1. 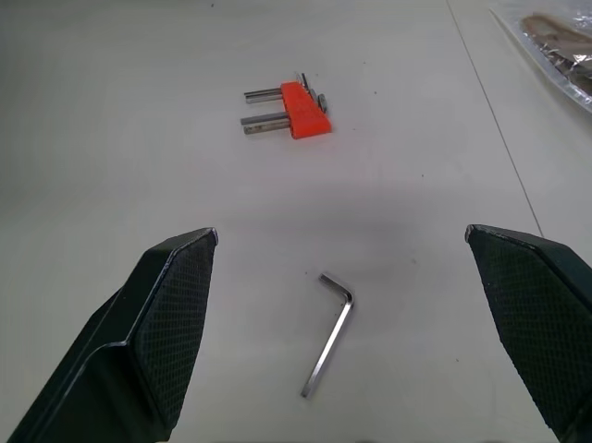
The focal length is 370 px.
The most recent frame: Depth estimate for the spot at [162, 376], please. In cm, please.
6.6 cm
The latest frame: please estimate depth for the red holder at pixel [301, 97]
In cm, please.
28.2 cm
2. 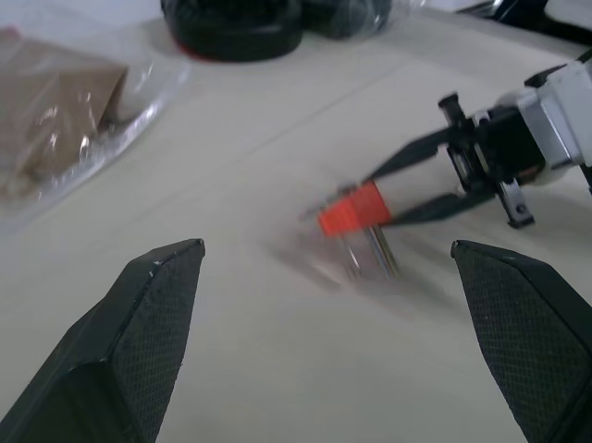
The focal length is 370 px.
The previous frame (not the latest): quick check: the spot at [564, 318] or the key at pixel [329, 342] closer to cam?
the spot at [564, 318]
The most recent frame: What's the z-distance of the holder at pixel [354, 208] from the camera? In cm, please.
23.6 cm
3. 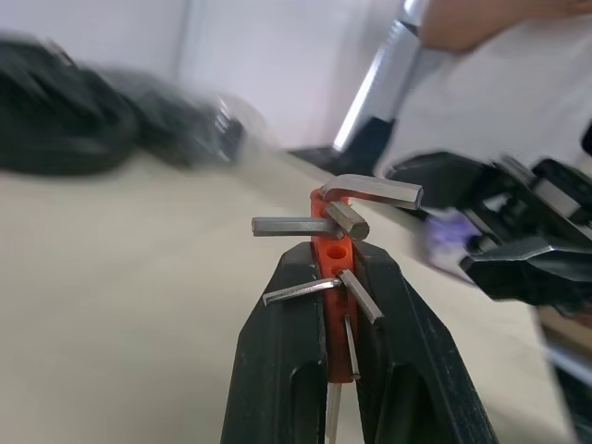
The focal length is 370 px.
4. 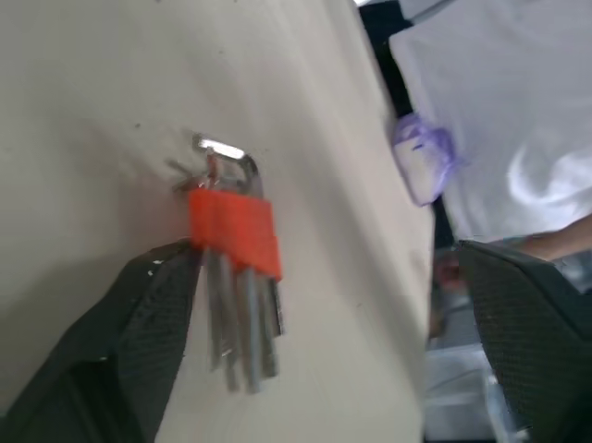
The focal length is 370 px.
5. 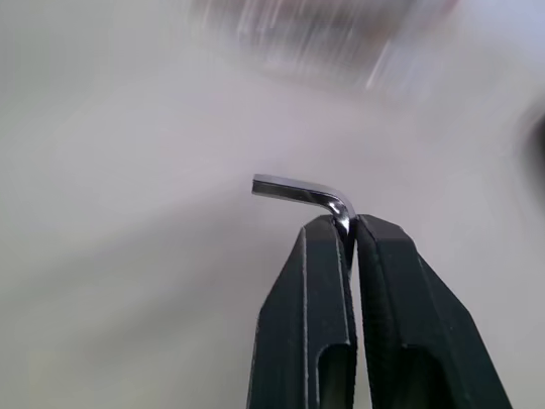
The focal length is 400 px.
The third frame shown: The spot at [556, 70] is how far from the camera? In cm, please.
52.3 cm
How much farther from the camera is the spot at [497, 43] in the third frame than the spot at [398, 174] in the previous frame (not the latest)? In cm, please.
9.9 cm
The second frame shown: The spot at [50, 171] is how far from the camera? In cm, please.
29.0 cm
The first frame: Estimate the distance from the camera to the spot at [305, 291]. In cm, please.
21.9 cm
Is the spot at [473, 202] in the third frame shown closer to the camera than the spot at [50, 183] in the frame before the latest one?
no
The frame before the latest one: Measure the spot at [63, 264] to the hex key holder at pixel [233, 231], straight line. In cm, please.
4.0 cm
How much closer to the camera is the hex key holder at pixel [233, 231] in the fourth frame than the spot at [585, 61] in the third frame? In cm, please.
40.9 cm
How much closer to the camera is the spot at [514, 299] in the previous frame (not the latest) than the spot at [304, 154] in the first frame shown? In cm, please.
19.6 cm
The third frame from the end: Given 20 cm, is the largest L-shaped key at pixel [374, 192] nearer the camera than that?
yes
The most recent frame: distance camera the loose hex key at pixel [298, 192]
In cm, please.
10.7 cm
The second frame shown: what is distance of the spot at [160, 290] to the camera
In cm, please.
7.2 cm
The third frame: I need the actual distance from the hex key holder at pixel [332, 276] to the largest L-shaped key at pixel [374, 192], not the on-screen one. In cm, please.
2.1 cm
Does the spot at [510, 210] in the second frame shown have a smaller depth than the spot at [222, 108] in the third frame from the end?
yes
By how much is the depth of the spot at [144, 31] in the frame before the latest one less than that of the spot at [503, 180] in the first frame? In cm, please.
19.3 cm
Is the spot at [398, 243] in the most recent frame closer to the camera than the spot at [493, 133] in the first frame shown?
yes
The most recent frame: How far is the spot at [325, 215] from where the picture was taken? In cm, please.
9.5 cm
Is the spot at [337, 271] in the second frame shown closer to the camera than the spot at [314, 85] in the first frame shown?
yes
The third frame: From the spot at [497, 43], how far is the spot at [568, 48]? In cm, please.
9.4 cm
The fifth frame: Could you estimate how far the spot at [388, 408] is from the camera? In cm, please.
6.4 cm
